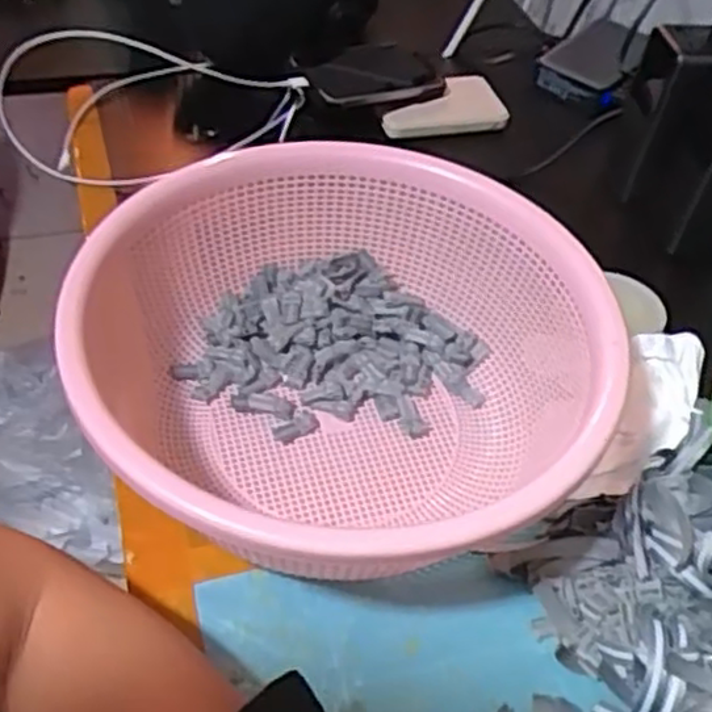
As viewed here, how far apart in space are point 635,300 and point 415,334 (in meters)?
0.159

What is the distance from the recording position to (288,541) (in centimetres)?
33.9

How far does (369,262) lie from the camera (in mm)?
564

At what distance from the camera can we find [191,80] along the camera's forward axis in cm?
72.2

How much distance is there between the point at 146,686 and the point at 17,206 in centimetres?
137.7

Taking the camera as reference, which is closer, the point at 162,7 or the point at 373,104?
the point at 373,104

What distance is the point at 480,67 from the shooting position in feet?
2.646

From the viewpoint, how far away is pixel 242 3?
0.716 meters

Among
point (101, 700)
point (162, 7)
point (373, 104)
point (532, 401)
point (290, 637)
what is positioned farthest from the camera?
point (162, 7)

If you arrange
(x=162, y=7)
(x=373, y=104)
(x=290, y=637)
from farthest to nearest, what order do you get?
(x=162, y=7), (x=373, y=104), (x=290, y=637)

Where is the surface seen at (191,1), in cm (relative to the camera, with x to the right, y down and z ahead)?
(-14.4, -30.9, 73.7)

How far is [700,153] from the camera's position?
0.654 metres

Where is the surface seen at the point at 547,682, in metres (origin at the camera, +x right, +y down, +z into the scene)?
(0.093, 0.158, 0.414)

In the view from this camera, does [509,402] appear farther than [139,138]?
No

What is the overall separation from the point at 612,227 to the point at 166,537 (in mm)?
465

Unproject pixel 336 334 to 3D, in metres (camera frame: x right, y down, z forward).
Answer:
(-0.012, -0.014, 0.542)

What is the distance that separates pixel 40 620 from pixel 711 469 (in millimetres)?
351

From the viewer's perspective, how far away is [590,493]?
1.592 feet

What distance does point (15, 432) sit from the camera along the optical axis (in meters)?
1.097

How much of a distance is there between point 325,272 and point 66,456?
66.6cm

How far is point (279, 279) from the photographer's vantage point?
0.554 m

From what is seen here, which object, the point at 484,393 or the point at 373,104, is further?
the point at 373,104

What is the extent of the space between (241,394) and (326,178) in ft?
0.477
